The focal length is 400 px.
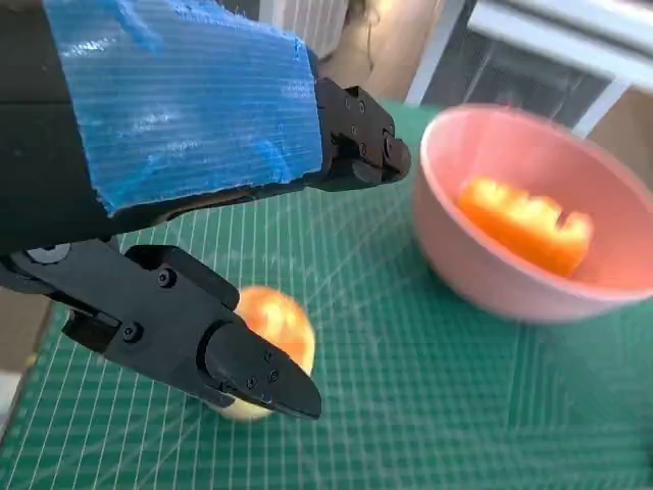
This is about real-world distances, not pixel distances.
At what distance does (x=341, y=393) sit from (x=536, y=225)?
0.181 meters

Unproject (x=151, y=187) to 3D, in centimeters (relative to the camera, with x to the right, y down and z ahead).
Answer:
(-2.5, -0.9, 5.7)

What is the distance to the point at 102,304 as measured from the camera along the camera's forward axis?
0.072m

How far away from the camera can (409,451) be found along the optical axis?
0.243 meters

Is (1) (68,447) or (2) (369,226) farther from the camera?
(2) (369,226)

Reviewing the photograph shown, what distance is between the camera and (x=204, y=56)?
61 millimetres

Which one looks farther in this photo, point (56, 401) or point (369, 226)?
point (369, 226)

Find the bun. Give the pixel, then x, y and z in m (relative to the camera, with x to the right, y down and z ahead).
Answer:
[274,321], at (-0.026, 0.039, 0.210)

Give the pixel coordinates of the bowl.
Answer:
(491, 282)

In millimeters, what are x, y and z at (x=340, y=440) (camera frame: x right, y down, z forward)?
(9, 116, 239)

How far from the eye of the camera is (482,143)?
14.18 inches

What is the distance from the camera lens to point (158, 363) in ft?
0.266

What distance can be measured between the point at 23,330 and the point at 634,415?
419 mm

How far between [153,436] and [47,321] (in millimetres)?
101

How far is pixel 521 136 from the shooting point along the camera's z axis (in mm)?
360

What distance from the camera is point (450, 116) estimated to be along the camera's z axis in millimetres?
330

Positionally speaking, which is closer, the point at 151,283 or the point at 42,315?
the point at 151,283

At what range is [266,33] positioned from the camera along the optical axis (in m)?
0.069

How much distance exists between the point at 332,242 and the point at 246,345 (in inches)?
9.45
